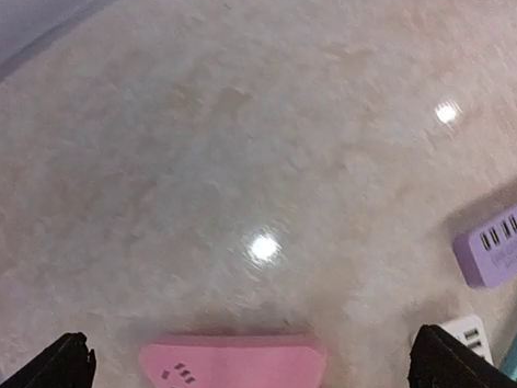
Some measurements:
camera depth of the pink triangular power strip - 237 millimetres
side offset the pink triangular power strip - left: 19 millimetres
